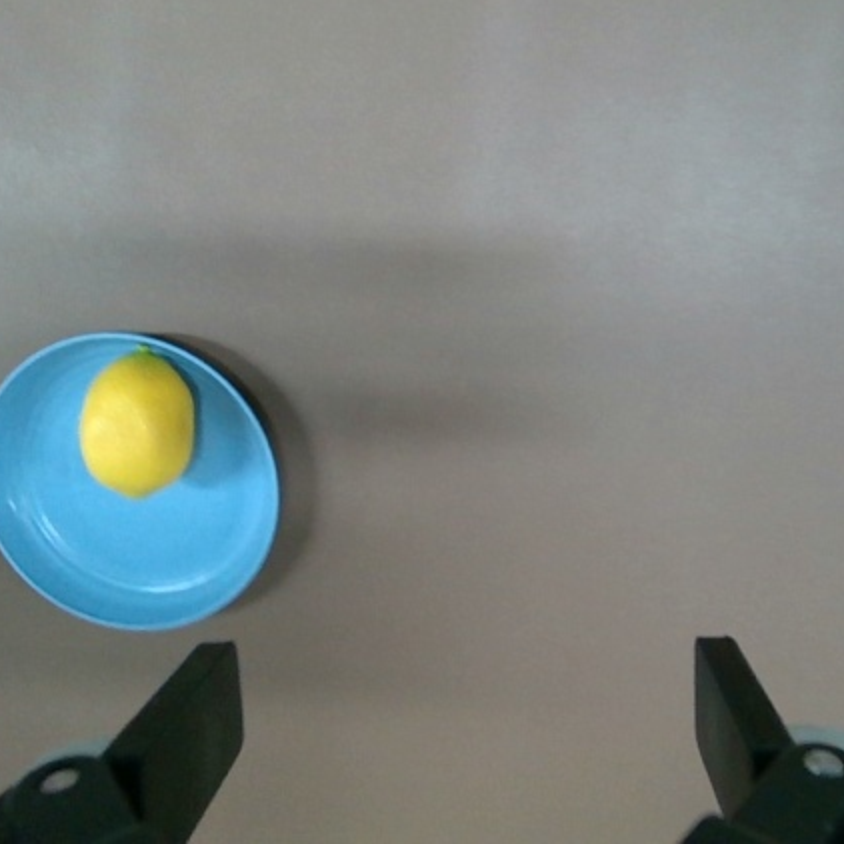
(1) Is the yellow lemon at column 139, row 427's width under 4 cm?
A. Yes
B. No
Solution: B.
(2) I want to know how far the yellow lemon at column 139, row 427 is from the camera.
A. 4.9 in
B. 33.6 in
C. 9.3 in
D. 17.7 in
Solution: D.
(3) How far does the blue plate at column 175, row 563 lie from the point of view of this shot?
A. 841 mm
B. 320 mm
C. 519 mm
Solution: C.
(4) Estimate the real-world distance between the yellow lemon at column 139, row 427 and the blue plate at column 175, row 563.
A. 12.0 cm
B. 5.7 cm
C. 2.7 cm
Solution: A.
